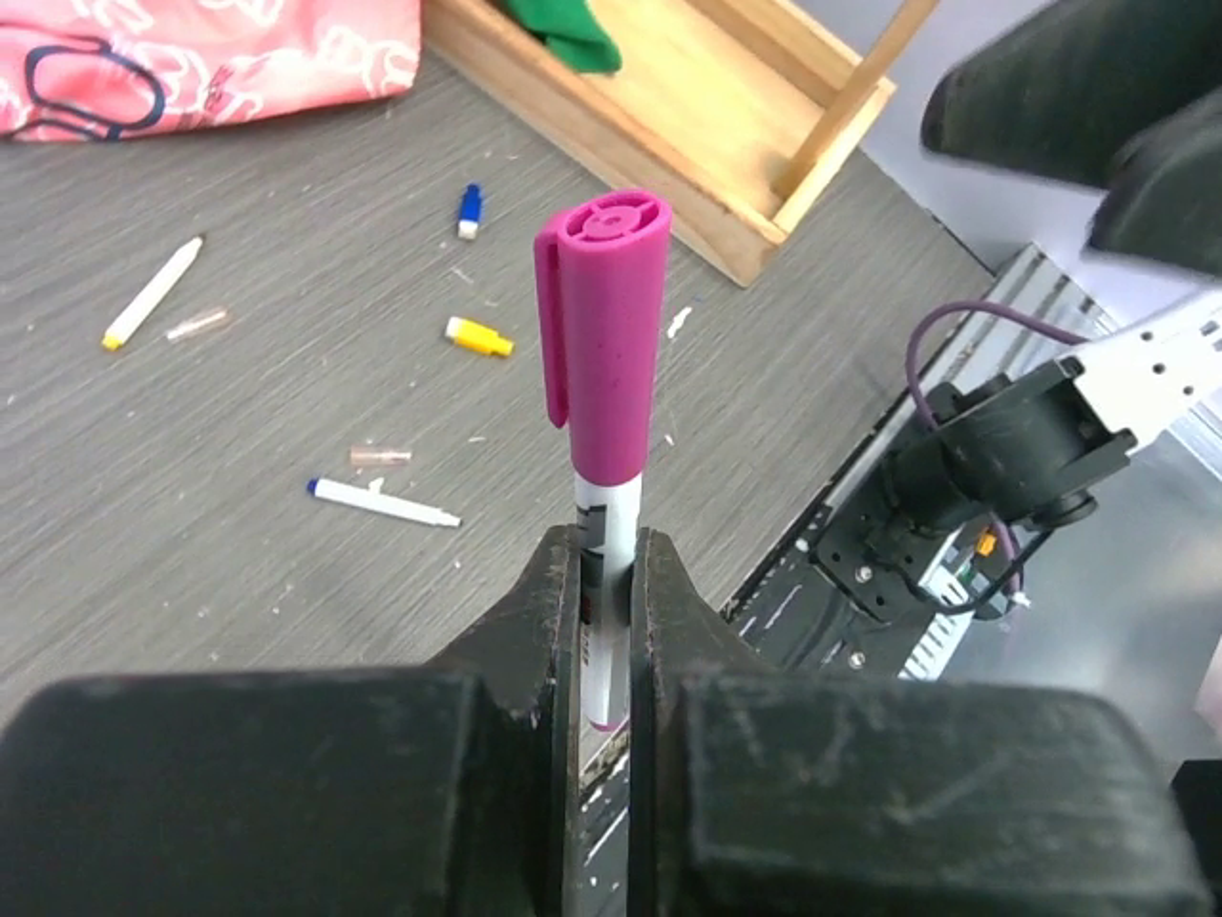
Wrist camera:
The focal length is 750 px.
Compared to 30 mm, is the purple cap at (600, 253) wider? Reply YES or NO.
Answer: NO
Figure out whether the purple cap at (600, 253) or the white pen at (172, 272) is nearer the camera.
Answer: the purple cap
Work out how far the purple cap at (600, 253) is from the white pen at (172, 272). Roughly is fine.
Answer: approx. 43 cm
